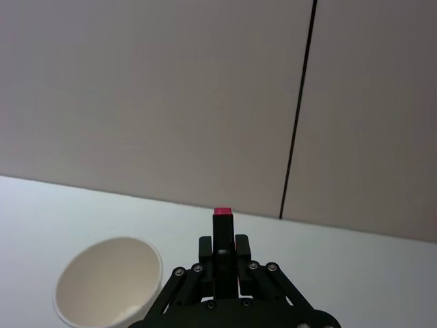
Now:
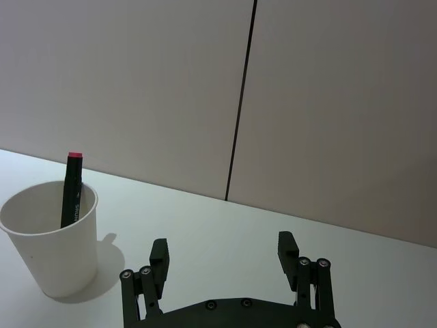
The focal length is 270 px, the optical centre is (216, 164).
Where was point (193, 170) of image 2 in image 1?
[242, 189]
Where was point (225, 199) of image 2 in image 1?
[280, 217]
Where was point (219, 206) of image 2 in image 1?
[273, 225]
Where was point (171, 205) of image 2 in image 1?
hidden
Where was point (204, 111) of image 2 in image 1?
[253, 125]
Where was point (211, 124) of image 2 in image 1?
[262, 139]
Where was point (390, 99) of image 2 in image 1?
out of view
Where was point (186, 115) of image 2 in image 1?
[232, 132]
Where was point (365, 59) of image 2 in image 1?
out of view
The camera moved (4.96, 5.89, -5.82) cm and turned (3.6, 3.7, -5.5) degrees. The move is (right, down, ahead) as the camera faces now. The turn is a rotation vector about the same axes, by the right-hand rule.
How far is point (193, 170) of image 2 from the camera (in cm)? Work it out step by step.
Match in image 1: (242, 189)
Lens distortion: small
With the camera's turn undone = (242, 189) rotated by (-3.6, -3.7, 5.5) degrees = (221, 208)
Shift in y = 208 - 170 = 38 px
Pixels from centre = 208 - 164 = 44 px
Depth = (focal length * move down - pixels from centre * move ahead) / shift = (270 * 5.89 - 44 * (-5.82)) / 38 = (1590.3 - (-256.08)) / 38 = 1846.38 / 38 = 48.6 cm
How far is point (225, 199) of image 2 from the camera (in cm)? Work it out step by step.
Match in image 1: (280, 217)
Lens distortion: small
With the camera's turn undone = (280, 217) rotated by (-3.6, -3.7, 5.5) degrees = (257, 239)
Shift in y = 239 - 199 = 40 px
Pixels from centre = 239 - 164 = 75 px
Depth = (focal length * move down - pixels from centre * move ahead) / shift = (270 * 5.89 - 75 * (-5.82)) / 40 = (1590.3 - (-436.5)) / 40 = 2026.8 / 40 = 50.7 cm
